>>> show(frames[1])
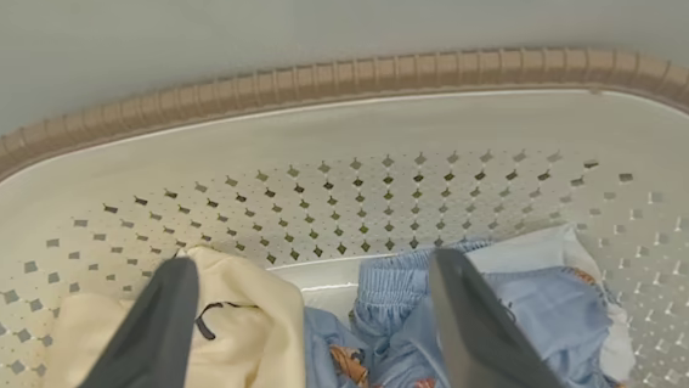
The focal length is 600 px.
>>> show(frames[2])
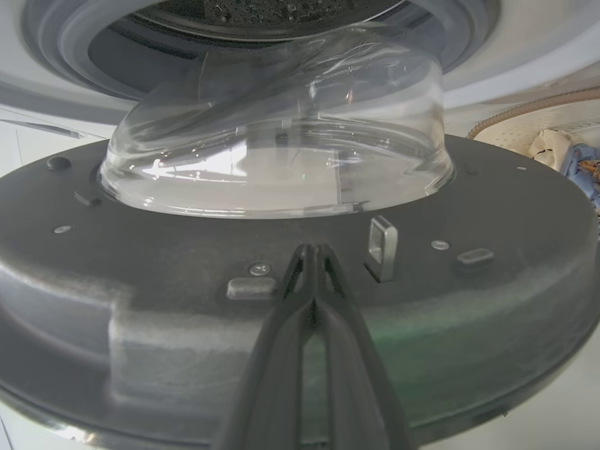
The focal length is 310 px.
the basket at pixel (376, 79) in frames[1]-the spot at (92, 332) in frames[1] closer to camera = basket at pixel (376, 79) in frames[1]
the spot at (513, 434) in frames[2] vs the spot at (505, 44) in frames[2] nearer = spot at (505, 44) in frames[2]
